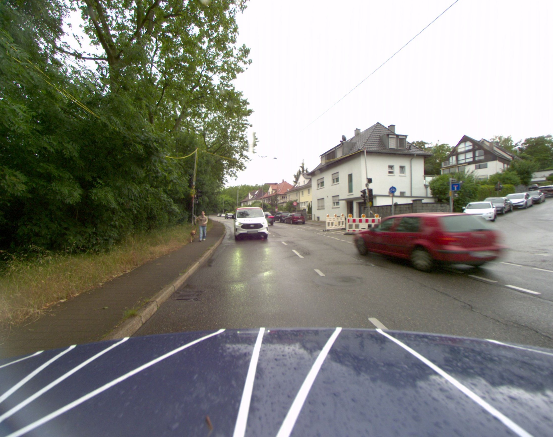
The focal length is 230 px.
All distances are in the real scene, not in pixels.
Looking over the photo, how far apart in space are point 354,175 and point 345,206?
3.74 m

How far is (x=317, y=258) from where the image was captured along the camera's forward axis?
27.5 feet

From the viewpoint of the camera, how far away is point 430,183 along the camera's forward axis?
22.0 m

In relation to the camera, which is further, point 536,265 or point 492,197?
point 492,197

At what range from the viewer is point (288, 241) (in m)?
12.8

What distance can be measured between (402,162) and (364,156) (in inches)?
188

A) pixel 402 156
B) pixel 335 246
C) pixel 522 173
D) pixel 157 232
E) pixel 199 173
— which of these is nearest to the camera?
pixel 157 232

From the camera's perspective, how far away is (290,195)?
64400mm

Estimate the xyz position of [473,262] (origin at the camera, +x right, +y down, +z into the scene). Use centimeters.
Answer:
(367, 82, 452)

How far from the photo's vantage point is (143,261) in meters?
6.51

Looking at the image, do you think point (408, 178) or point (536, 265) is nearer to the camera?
point (536, 265)

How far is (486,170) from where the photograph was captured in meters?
51.0

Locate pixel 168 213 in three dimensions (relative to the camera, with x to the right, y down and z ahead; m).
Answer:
(-4.64, -0.22, 9.39)

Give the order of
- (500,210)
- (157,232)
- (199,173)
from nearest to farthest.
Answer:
(157,232), (199,173), (500,210)

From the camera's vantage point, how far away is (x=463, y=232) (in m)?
4.87

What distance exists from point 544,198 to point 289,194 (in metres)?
45.5

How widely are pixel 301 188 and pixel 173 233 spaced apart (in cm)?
4624

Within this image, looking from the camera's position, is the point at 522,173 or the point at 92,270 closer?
the point at 92,270

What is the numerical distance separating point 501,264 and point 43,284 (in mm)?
7661

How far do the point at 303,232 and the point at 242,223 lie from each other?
617 centimetres

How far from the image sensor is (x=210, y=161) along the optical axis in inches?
713

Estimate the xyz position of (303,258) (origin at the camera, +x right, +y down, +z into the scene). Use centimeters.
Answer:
(93, 144, 831)

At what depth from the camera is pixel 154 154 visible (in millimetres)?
5398
